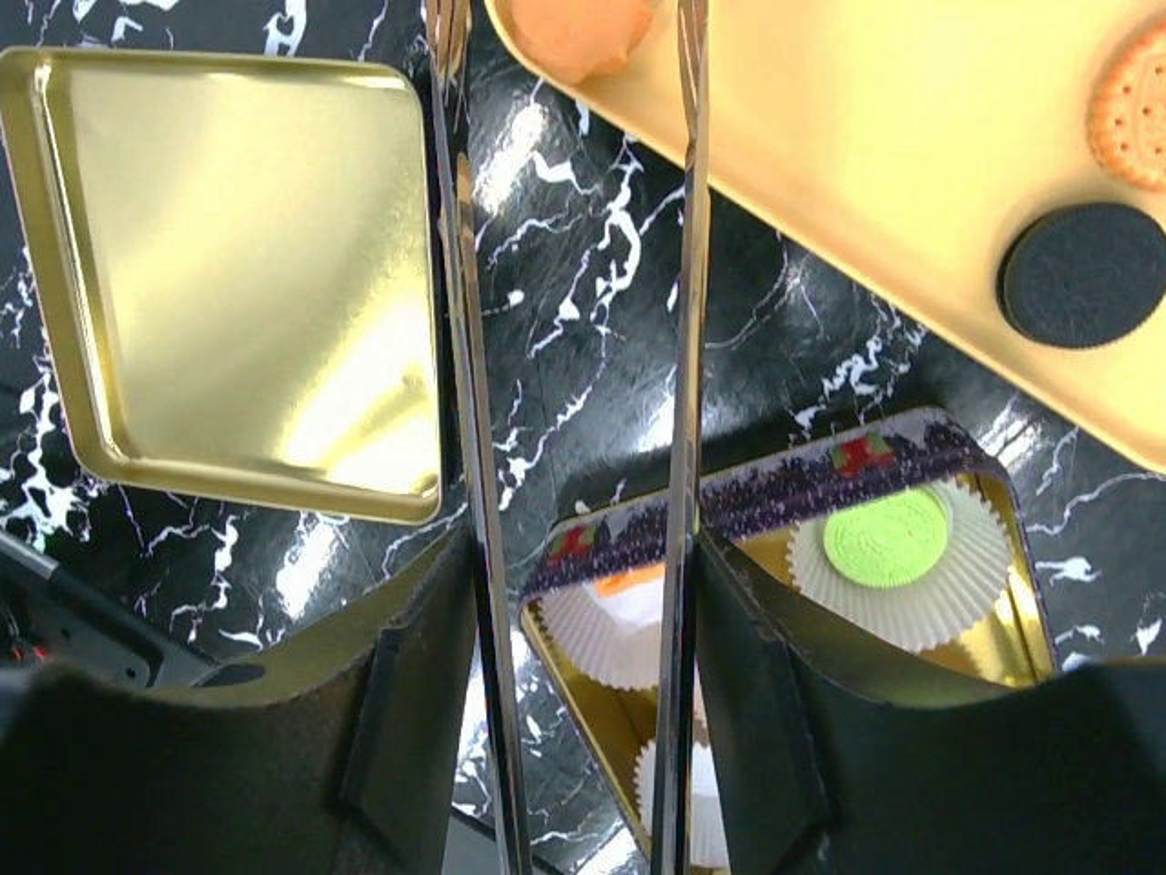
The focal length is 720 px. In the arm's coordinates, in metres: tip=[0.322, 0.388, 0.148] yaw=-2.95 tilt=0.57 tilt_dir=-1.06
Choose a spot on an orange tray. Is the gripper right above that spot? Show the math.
Orange tray: pixel (900, 135)
Spot straight below the gripper: (654, 383)
Gap right in the picture ≈ 0.078 m
Gap up in the picture ≈ 0.086 m
Picture right, in the arm's axes = (cos(yaw), sin(yaw)) = (cos(-2.95), sin(-2.95)) = (-0.982, -0.190)
Picture up, in the arm's axes = (-sin(yaw), cos(yaw)) = (0.190, -0.982)
Move = gap right × picture right + gap up × picture up = 0.078 × (-0.982, -0.190) + 0.086 × (0.190, -0.982) = (-0.060, -0.099) m
Target = tip + move = (0.322, 0.388) + (-0.060, -0.099) = (0.262, 0.289) m
Distance to move = √((-0.060)² + (-0.099)²) = 0.116 m
Lined up (within 0.02 m)? 0.116 ≥ 0.02, so no
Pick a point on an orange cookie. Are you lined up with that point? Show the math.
Orange cookie: pixel (576, 37)
Spot straight below the gripper: (654, 383)
Gap right in the picture ≈ -0.023 m
Gap up in the picture ≈ 0.114 m
Picture right, in the arm's axes = (cos(yaw), sin(yaw)) = (cos(-2.95), sin(-2.95)) = (-0.982, -0.190)
Picture up, in the arm's axes = (-sin(yaw), cos(yaw)) = (0.190, -0.982)
Move = gap right × picture right + gap up × picture up = -0.023 × (-0.982, -0.190) + 0.114 × (0.190, -0.982) = (0.044, -0.108) m
Target = tip + move = (0.322, 0.388) + (0.044, -0.108) = (0.366, 0.280) m
Distance to move = √(0.044² + (-0.108)²) = 0.117 m
Lined up (within 0.02 m)? 0.117 ≥ 0.02, so no
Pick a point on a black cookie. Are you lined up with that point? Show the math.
Black cookie: pixel (1083, 274)
Spot straight below the gripper: (654, 383)
Gap right in the picture ≈ 0.135 m
Gap up in the picture ≈ 0.045 m
Picture right, in the arm's axes = (cos(yaw), sin(yaw)) = (cos(-2.95), sin(-2.95)) = (-0.982, -0.190)
Picture up, in the arm's axes = (-sin(yaw), cos(yaw)) = (0.190, -0.982)
Move = gap right × picture right + gap up × picture up = 0.135 × (-0.982, -0.190) + 0.045 × (0.190, -0.982) = (-0.124, -0.070) m
Target = tip + move = (0.322, 0.388) + (-0.124, -0.070) = (0.198, 0.318) m
Distance to move = √((-0.124)² + (-0.070)²) = 0.142 m
Lined up (within 0.02 m)? 0.142 ≥ 0.02, so no
